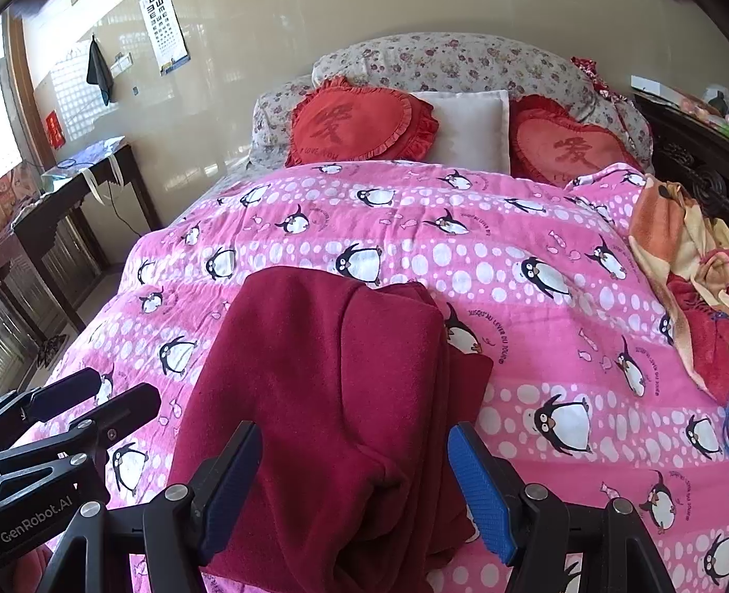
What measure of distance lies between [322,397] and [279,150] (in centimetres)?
96.5

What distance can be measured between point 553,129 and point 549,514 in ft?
3.11

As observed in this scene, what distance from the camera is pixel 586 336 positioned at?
23.6 centimetres

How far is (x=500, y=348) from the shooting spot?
0.812 ft

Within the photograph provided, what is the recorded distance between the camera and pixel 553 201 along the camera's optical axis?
1.220 ft

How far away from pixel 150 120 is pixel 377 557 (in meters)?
1.86

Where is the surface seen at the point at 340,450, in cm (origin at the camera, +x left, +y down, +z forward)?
(1.3, 8.3, 16.0)

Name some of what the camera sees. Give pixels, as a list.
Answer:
- orange patterned cloth (687, 287)

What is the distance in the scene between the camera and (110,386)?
27.6 centimetres

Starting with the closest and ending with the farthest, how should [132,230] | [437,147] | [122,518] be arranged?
[122,518] → [437,147] → [132,230]

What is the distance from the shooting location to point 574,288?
0.879 feet

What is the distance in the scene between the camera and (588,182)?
47.0 centimetres

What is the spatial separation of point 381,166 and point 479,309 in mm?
305

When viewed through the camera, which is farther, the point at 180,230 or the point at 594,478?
the point at 180,230

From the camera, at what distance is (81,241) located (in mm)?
1627

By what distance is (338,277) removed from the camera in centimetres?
26.1

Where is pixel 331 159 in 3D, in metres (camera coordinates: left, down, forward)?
(0.075, -0.333, 0.729)

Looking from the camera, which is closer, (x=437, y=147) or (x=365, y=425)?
(x=365, y=425)
